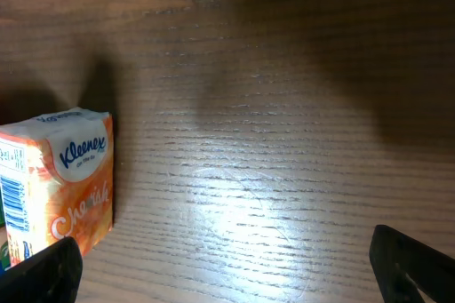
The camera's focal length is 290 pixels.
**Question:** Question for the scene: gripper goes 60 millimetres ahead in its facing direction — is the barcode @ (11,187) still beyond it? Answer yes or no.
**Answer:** No

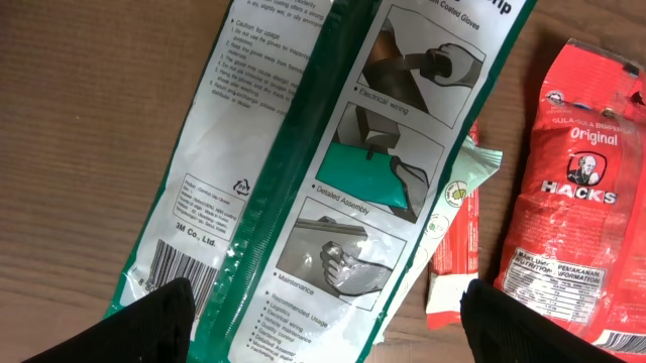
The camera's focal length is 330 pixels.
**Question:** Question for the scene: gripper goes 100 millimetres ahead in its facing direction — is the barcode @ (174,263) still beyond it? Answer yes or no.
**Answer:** No

